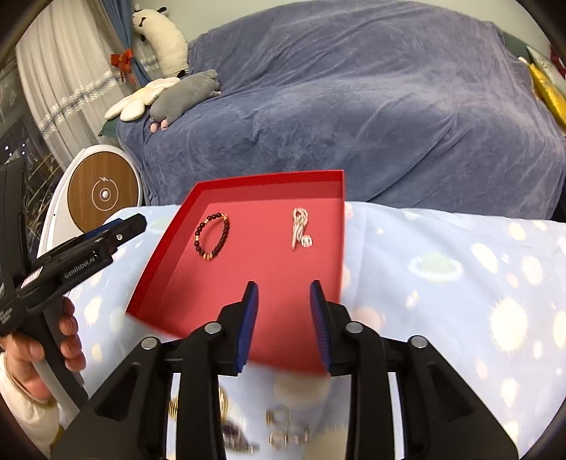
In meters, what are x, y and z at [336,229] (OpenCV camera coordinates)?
(0.068, -0.001, 0.273)

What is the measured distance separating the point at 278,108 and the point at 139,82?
4.184 ft

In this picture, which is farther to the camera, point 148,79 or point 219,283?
point 148,79

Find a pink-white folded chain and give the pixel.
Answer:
(301, 232)

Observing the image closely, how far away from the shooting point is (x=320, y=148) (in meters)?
0.671

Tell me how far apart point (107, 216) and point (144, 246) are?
2.645 ft

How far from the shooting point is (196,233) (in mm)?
327

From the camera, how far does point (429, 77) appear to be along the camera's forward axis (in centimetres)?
57.8

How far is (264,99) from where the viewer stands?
0.762 meters

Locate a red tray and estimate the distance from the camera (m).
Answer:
(170,248), 0.287 m

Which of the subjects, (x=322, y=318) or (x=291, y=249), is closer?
(x=322, y=318)

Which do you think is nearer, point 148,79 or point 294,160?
point 294,160

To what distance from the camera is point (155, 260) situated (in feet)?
0.847

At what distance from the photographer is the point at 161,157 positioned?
913mm

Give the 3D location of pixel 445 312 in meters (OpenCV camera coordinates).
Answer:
(0.165, 0.084, 0.164)

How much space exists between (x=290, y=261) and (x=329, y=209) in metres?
0.094

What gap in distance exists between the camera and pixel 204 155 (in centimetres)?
83.9

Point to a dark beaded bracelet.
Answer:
(213, 236)

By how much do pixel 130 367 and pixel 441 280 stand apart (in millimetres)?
263

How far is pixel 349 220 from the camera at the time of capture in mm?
278
